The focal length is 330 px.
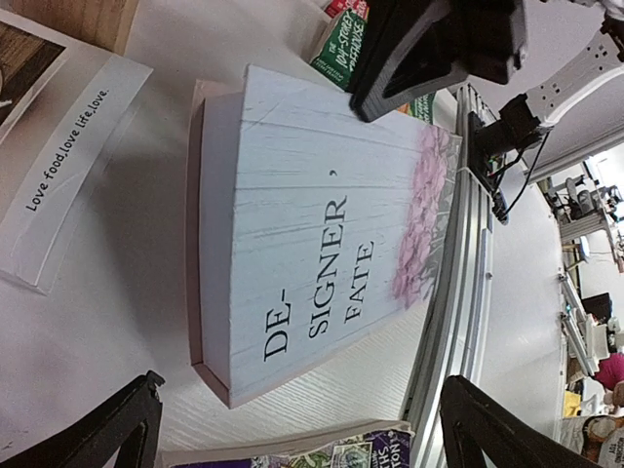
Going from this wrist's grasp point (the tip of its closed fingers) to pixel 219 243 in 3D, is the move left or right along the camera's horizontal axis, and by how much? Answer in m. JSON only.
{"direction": "left", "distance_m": 0.031}

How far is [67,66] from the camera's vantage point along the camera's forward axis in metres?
0.158

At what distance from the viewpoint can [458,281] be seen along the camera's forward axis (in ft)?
1.233

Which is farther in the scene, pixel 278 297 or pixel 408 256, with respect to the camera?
pixel 408 256

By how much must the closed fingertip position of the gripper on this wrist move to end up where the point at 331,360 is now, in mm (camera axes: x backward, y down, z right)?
(-161, 54, 24)

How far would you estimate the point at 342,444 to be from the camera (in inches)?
8.09

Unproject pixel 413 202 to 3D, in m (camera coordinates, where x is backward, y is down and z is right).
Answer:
(-0.200, -0.017, 0.069)

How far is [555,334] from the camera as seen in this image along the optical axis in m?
0.589

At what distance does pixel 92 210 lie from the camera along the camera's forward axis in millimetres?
187

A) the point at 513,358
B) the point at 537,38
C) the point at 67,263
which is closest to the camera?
the point at 67,263

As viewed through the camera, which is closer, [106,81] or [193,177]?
[193,177]

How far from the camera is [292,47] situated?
358mm

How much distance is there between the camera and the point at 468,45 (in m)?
0.144

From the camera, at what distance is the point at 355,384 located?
0.260m

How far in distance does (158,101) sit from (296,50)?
20.0cm

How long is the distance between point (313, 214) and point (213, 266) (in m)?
0.046

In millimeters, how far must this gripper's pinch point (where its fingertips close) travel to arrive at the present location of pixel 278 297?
50

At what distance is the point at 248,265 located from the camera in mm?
120

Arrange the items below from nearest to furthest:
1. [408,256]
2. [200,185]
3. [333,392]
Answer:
[200,185] → [408,256] → [333,392]

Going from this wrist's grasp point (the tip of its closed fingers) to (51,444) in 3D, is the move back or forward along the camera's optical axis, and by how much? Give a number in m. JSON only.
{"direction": "back", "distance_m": 0.045}

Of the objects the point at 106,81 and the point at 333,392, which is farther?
the point at 333,392

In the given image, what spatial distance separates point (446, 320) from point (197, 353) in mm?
297

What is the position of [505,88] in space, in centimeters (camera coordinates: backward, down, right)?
(-62.9, -32.9, 47.3)

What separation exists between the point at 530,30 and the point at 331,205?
705 millimetres

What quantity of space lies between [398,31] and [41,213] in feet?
0.633

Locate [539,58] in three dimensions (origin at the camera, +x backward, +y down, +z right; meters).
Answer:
(-0.529, -0.373, 0.516)

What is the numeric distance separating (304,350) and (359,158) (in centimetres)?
9.8
